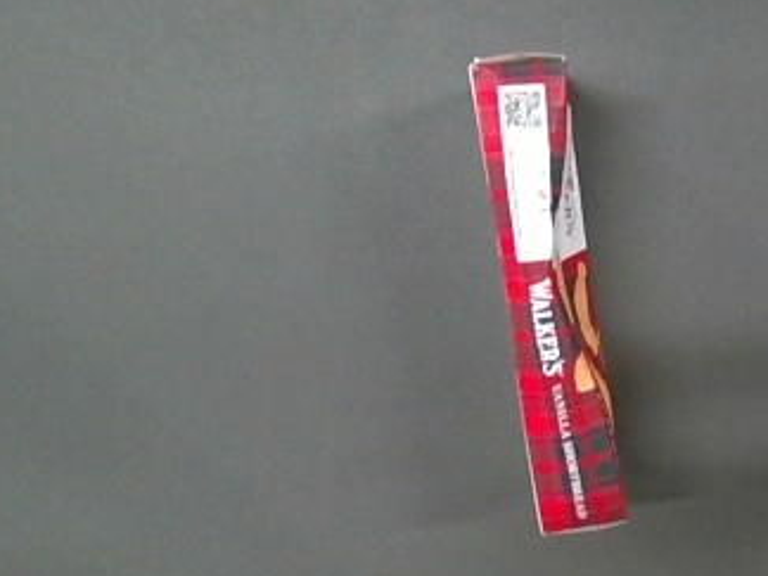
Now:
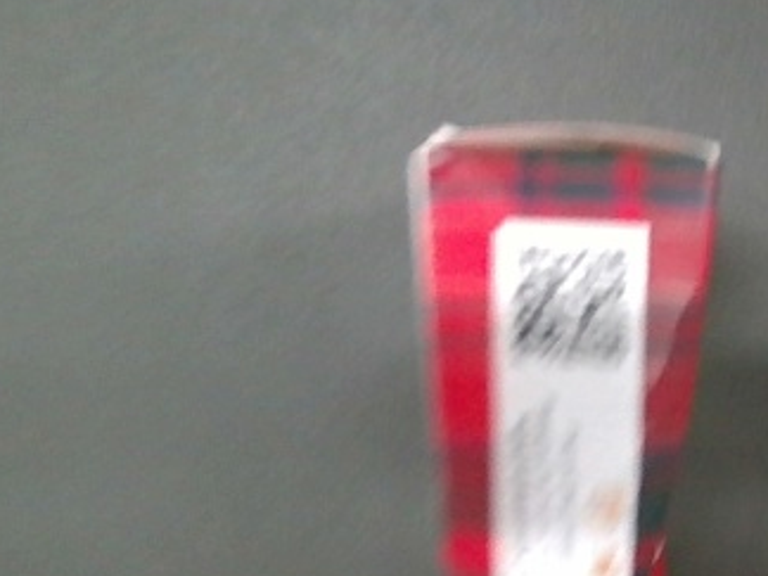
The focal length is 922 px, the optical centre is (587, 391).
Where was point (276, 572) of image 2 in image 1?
[407, 278]
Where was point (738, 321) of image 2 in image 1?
[609, 135]
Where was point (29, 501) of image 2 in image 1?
[290, 255]
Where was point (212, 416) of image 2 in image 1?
[371, 205]
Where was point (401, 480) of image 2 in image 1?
[462, 227]
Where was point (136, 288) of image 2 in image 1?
[331, 147]
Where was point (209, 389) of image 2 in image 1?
[369, 193]
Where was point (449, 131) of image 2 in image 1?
[467, 59]
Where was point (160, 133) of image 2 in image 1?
[335, 74]
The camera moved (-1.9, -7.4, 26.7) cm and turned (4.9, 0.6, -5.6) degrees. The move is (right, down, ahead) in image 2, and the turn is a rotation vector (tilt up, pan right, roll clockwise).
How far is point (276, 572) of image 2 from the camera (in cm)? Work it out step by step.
In image 1: (407, 278)
Lens distortion: small
With the camera's turn undone = (407, 278) rotated by (-4.9, -0.6, 5.6) degrees = (406, 340)
Disparity in y = 340 - 572 = -232 px
Pixels from centre = 340 - 391 = -51 px
Depth = (focal length * move down - pixels from centre * move ahead) / disparity = (922 * (-7.4) - (-51) * 26.7) / (-232) = (-6822.8 - (-1361.7)) / (-232) = -5461.1 / (-232) = 23.5 cm
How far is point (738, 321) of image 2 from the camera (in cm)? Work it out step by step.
In image 1: (609, 135)
Lens distortion: small
With the camera's turn undone = (609, 135) rotated by (-4.9, -0.6, 5.6) degrees = (620, 221)
Disparity in x = 620 - 738 = -118 px
Pixels from centre = 620 - 587 = 33 px
Depth = (focal length * move right - pixels from centre * move ahead) / disparity = (922 * (-1.9) - 33 * 26.7) / (-118) = (-1751.8 - 881.1) / (-118) = -2632.9 / (-118) = 22.3 cm
